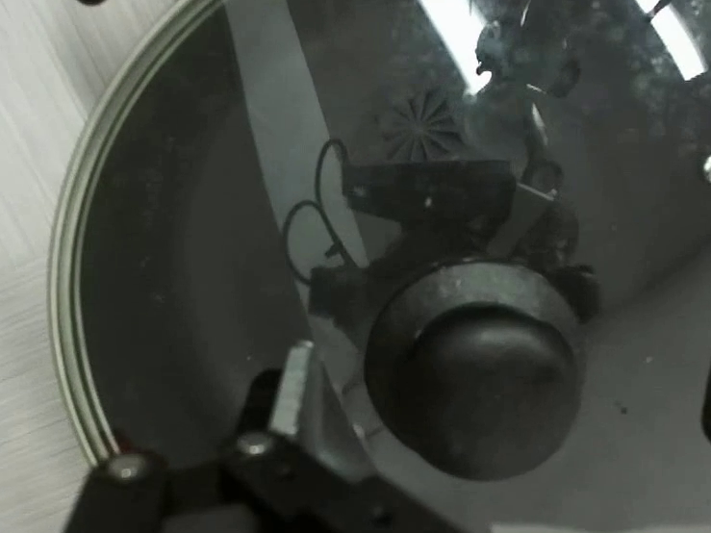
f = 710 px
How far back from the lens is pixel (73, 128)? Round it.
13 in

Determine the additional camera distance of pixel (50, 106) over pixel (425, 531). Round it.
9 in

Next, the distance between pixel (425, 531) and pixel (73, 128). Round it.
11 in

the depth at pixel (456, 364)? Round it.
6 in

How distant is pixel (63, 101) from pixel (456, 364)? Round it.
9 in

Compute the depth of pixel (493, 401) in camera coordinates. Round it.
6 in

